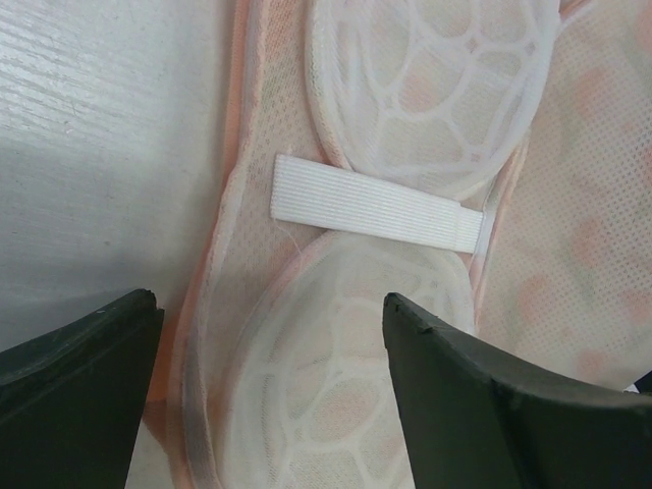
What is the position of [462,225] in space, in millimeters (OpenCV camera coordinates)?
(72, -10, 244)

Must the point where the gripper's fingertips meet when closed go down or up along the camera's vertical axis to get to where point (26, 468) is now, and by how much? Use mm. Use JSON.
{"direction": "down", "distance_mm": 19}

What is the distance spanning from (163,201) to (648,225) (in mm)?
279

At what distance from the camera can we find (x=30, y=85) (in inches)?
4.47

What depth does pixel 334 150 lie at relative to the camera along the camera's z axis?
17.9 cm

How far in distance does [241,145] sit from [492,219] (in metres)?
0.169

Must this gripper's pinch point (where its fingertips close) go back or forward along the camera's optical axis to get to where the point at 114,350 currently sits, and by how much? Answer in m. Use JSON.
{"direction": "back", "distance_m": 0.042}

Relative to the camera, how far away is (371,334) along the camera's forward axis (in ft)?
0.717

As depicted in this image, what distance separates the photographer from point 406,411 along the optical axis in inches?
4.75

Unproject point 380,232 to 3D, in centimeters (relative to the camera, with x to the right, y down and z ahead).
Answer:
(2.4, -0.5, 20.3)

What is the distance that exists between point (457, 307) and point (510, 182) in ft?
0.267

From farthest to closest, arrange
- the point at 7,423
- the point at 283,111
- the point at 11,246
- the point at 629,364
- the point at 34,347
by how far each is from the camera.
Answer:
the point at 629,364
the point at 283,111
the point at 11,246
the point at 34,347
the point at 7,423

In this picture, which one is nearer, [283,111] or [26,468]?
[26,468]

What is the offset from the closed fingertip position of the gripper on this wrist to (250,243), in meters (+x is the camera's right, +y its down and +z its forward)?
(-0.009, -0.019, 0.017)

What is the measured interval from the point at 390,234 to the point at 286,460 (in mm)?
115

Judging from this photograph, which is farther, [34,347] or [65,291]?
[65,291]

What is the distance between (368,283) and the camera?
210 millimetres

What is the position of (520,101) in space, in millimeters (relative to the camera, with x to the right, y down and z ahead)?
(104, -78, 250)

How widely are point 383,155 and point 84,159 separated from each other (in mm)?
124

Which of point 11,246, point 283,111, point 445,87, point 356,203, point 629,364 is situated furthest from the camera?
point 629,364

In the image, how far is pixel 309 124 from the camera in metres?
0.176

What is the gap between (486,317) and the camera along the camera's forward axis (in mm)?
288

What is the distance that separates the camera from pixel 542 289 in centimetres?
28.6

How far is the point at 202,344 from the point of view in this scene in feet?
0.510

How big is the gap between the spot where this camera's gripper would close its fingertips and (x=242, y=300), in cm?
2.4

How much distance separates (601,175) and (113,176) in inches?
10.61
